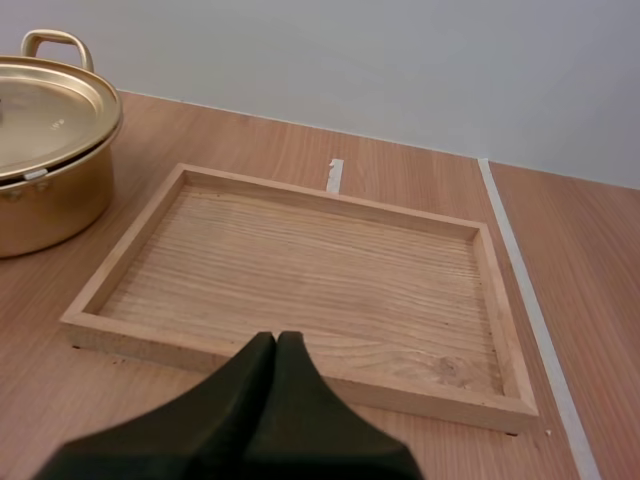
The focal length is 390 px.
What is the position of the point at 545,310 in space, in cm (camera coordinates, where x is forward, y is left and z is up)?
(29.3, -17.0, -5.1)

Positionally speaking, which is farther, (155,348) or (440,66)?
(440,66)

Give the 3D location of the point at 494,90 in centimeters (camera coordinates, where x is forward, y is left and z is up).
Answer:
(39.3, -17.5, 15.7)

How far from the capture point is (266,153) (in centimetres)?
39.2

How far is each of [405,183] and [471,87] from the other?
0.398 ft

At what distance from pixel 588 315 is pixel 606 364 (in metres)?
0.042

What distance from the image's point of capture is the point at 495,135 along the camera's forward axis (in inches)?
16.76

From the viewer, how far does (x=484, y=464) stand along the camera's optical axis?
20.6 cm

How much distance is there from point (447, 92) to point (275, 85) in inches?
7.18

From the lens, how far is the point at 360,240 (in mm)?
305

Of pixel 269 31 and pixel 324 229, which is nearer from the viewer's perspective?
pixel 324 229

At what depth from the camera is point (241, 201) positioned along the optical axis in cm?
31.9

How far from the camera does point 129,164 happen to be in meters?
0.348

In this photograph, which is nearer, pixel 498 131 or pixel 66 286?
pixel 66 286

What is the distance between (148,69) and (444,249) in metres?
0.368

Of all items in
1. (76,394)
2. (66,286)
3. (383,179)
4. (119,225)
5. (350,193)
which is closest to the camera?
(76,394)

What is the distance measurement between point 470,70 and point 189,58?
292 mm

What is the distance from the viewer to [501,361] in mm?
238

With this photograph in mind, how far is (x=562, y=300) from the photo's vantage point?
303 mm

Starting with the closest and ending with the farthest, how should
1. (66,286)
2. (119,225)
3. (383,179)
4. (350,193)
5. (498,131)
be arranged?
(66,286), (119,225), (350,193), (383,179), (498,131)

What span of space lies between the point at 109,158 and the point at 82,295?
0.374 ft

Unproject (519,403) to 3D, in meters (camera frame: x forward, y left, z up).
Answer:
(0.209, -0.107, -0.087)

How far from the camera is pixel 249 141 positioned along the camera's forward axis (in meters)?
0.405
